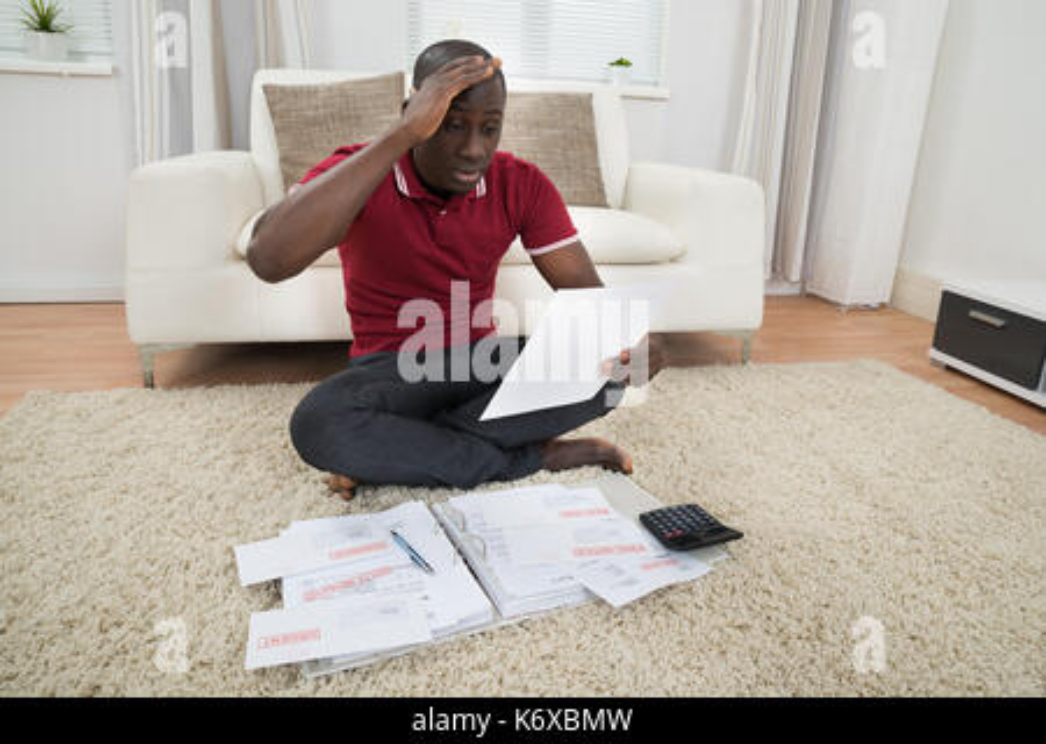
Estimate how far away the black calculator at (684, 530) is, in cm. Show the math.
Edge pixels: (638, 516), (743, 536)
Actual span across the view ≈ 18.0 cm
Apparent span = √((743 - 638)² + (536 - 516)²) = 107 px
Focal length ≈ 700 px
Depth = focal length · actual span / apparent span = 700 · 18.0 / 107 = 117.8 cm
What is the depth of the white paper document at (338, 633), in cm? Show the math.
Edge pixels: (246, 642), (427, 617)
Actual span across the view ≈ 24.4 cm
Apparent span = √((427 - 246)² + (642 - 617)²) = 183 px
Depth = focal length · actual span / apparent span = 700 · 24.4 / 183 = 93.3 cm
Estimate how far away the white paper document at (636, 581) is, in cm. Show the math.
Edge pixels: (589, 592), (704, 560)
Actual span across the view ≈ 18.5 cm
Apparent span = √((704 - 589)² + (592 - 560)²) = 119 px
Depth = focal length · actual span / apparent span = 700 · 18.5 / 119 = 108.8 cm
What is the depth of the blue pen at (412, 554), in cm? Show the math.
Edge pixels: (390, 530), (431, 574)
Actual span across the view ≈ 9.4 cm
Apparent span = √((431 - 390)² + (574 - 530)²) = 60 px
Depth = focal length · actual span / apparent span = 700 · 9.4 / 60 = 109.7 cm
